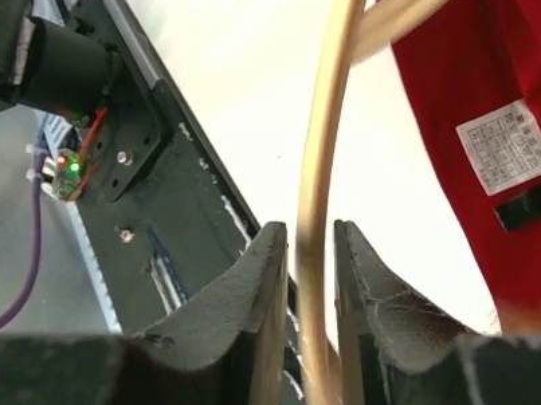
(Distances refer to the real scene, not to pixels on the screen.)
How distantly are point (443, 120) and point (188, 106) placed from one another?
0.707ft

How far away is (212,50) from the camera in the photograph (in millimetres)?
380

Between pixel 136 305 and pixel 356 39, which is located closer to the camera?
pixel 356 39

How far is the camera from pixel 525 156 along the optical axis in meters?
0.21

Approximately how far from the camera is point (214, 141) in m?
0.36

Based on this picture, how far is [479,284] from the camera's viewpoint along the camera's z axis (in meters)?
0.23

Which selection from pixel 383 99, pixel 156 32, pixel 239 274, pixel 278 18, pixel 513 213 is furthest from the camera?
pixel 156 32

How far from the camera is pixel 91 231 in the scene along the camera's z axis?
425 millimetres

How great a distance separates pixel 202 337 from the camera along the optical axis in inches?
3.07

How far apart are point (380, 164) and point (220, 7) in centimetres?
17.5

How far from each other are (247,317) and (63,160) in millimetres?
403

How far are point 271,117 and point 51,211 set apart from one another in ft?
0.75

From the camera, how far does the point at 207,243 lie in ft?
1.15

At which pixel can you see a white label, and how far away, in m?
(509,142), 0.217 m

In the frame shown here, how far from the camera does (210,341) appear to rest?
76 millimetres

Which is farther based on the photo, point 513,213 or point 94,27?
point 94,27

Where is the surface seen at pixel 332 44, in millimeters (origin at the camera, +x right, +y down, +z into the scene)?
(12, -31, 112)

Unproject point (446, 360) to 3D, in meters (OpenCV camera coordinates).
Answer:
(0.012, 0.010, 0.038)
